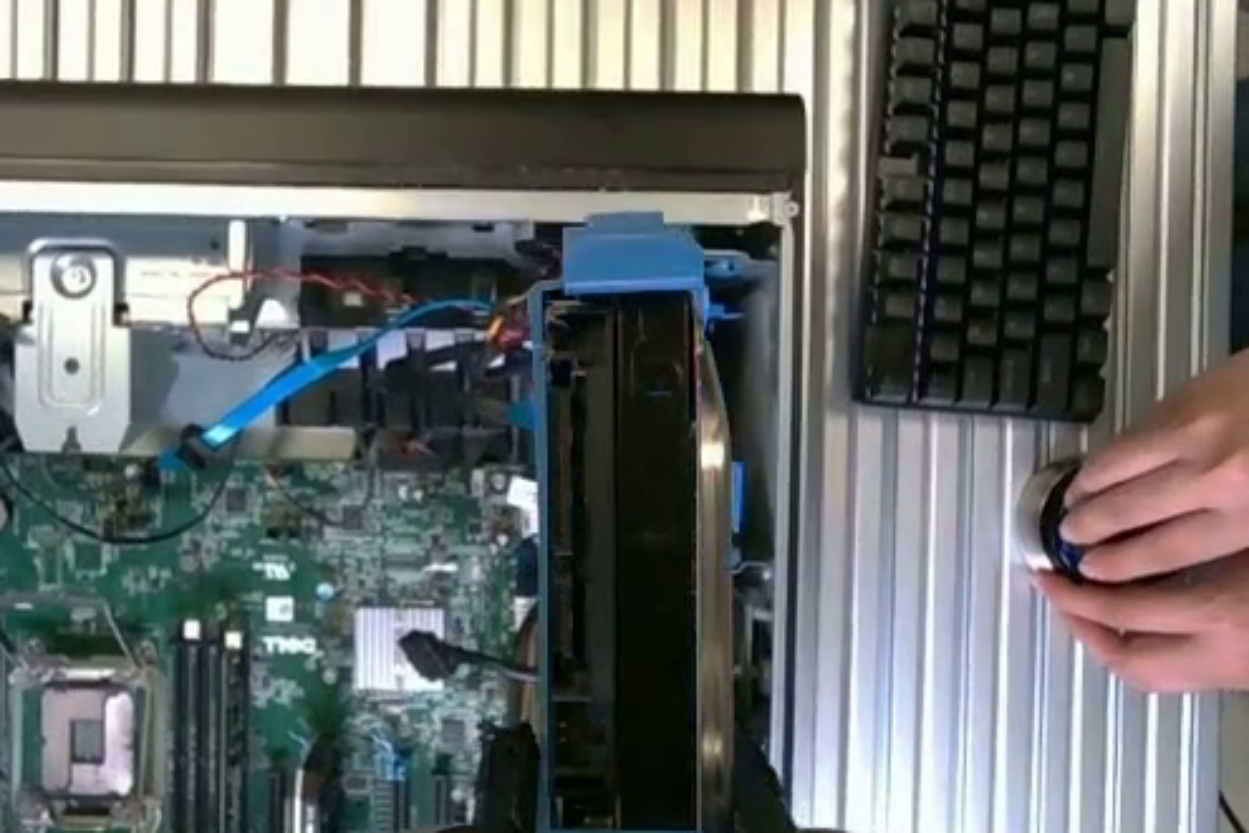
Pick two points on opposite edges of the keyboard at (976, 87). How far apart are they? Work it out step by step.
Real size ≈ 12.0 cm
Endpoints: (888, 80), (1126, 100)
Size in pixels = √((1126 - 888)² + (100 - 80)²) = 239 px
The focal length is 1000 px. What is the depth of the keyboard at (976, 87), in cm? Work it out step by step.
Distance from the camera = focal length × real size / size in pixels = 1000 × 12.0 / 239 = 50.2 cm
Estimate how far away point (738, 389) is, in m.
0.403
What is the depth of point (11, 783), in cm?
49.8
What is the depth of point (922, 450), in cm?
52.4
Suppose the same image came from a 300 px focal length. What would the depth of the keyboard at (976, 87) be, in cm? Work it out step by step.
Distance from the camera = focal length × real size / size in pixels = 300 × 12.0 / 239 = 15.1 cm
